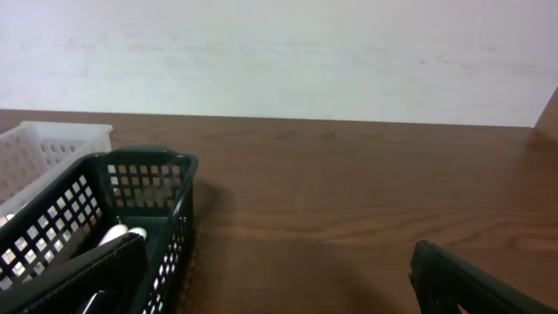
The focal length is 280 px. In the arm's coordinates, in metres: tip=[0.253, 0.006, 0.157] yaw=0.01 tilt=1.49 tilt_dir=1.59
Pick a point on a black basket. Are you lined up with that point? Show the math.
Black basket: at (125, 187)
Spot straight below the gripper: below the image
Error right in the image ~ -0.181 m
Error up in the image ~ 0.200 m
Image right, in the arm's axes = (cos(yaw), sin(yaw)) = (cos(0.01), sin(0.01)) = (1.000, 0.010)
Image up, in the arm's axes = (-sin(yaw), cos(yaw)) = (-0.010, 1.000)
Move = error right * image right + error up * image up = -0.181 * (1.000, 0.010) + 0.200 * (-0.010, 1.000) = (-0.183, 0.198) m
New position = tip + move = (0.253, 0.006) + (-0.183, 0.198) = (0.070, 0.204) m
Distance to move = sqrt((-0.183)**2 + 0.198**2) = 0.270 m
Lined up (within 0.02 m)? 0.270 >= 0.02, so no
